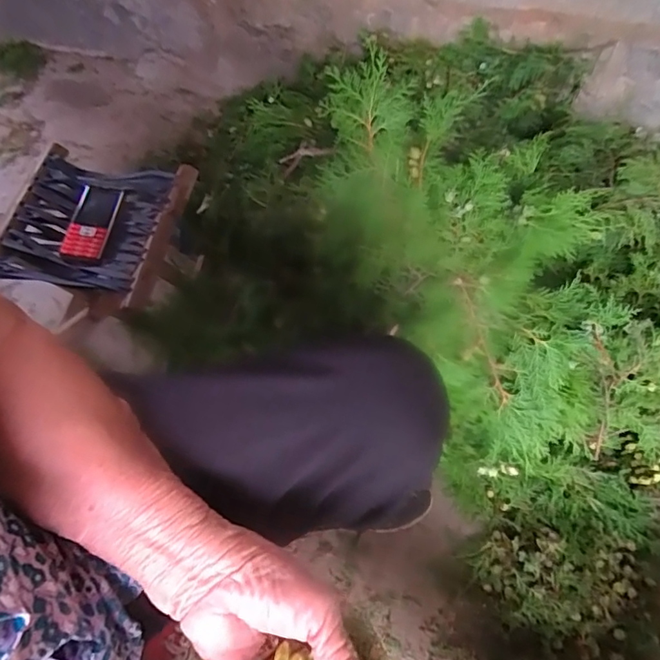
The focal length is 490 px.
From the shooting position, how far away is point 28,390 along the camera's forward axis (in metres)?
0.274

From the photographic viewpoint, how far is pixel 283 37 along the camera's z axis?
40.93 inches

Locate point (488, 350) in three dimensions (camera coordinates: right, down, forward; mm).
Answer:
(212, 27, 654)

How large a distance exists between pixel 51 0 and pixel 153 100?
0.354m

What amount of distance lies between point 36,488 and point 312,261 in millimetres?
567

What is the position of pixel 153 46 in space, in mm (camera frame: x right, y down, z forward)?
(-416, -670, 1151)

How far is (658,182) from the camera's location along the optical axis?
0.704m

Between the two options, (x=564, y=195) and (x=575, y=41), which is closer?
(x=564, y=195)

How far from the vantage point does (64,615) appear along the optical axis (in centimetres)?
24.6

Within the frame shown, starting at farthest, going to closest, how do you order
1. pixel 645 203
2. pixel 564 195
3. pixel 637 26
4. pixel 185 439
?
1. pixel 637 26
2. pixel 645 203
3. pixel 564 195
4. pixel 185 439

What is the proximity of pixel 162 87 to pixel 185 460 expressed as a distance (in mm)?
1152

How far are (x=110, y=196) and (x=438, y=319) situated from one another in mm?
497

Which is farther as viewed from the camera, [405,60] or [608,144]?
[405,60]

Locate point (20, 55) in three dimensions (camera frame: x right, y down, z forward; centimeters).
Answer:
(-80.9, -71.8, 127.7)

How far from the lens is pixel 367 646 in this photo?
11.08 inches

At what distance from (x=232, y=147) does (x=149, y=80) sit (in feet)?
1.361

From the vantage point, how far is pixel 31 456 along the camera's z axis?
26.4cm

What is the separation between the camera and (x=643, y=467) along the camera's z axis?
0.690 meters

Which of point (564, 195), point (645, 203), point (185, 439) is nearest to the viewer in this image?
point (185, 439)

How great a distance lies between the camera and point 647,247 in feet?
2.347

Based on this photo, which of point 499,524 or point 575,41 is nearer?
point 499,524

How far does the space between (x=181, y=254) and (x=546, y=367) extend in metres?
0.650

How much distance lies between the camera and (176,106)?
1.184 m
